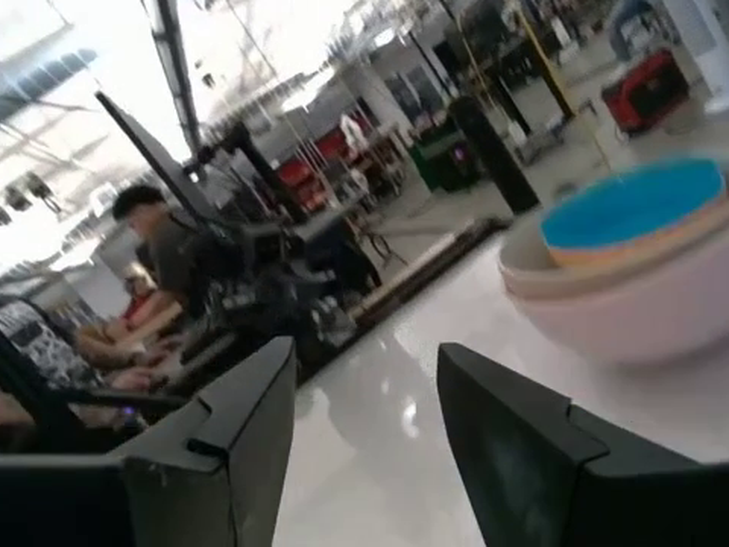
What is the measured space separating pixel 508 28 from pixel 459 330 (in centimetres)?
437.6

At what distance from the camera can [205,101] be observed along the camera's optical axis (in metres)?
4.219

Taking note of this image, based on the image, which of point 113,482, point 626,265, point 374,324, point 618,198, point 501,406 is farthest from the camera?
point 374,324

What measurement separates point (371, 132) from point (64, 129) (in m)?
2.670

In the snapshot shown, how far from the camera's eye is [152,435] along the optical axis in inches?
2.45

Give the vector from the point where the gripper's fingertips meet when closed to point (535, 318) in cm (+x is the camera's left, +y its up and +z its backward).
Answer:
(-12.2, -1.3, -25.6)

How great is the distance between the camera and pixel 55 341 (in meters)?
1.414

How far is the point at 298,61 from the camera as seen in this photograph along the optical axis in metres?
4.434

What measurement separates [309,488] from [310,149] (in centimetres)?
427.7

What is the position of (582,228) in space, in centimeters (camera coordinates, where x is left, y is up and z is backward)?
(-17.5, 3.6, -41.3)

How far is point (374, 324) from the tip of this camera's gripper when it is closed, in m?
0.695

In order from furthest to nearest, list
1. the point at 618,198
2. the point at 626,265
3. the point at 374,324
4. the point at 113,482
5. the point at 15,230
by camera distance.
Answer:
1. the point at 15,230
2. the point at 374,324
3. the point at 618,198
4. the point at 626,265
5. the point at 113,482

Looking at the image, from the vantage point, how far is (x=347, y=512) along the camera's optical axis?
1.405 feet

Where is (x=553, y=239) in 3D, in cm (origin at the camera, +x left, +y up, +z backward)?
(-14.5, 2.6, -39.2)

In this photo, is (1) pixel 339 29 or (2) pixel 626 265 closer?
(2) pixel 626 265

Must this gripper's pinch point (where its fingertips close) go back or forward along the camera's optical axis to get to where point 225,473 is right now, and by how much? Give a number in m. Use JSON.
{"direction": "back", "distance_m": 0.050}

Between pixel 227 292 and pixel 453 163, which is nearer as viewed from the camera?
pixel 227 292

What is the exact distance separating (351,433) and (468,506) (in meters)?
0.205

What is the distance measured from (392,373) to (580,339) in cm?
29.7

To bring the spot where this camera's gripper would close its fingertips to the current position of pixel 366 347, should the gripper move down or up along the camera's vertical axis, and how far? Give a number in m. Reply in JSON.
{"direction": "down", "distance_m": 0.091}

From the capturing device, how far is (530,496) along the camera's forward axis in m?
0.072

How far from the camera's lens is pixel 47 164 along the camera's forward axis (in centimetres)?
385.1

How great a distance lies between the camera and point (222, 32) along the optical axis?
162.18 inches

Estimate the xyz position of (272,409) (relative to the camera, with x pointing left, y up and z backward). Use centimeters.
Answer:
(1.6, -2.4, -8.4)

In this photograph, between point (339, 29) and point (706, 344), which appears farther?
point (339, 29)

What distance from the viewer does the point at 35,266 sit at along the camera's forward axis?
3760 mm

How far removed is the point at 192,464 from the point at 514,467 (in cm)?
4.8
